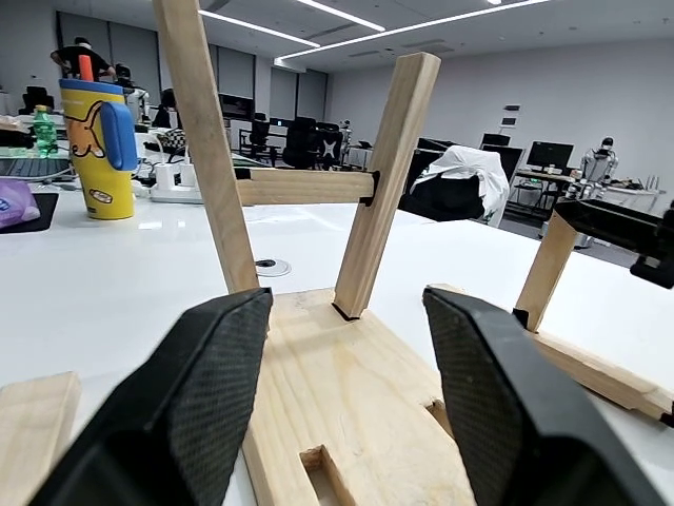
Let me know the depth of point (x=550, y=345).
[A] 277 millimeters [B] 131 millimeters [C] 62 millimeters
Answer:
[A]
how far away is point (x=399, y=439) from point (x=387, y=486)
[A] 28 millimeters [B] 45 millimeters [C] 72 millimeters
Answer:
[A]
Tell me the distance from the viewpoint to point (x=275, y=287).
[A] 378 millimeters [B] 759 millimeters
Answer:
[A]
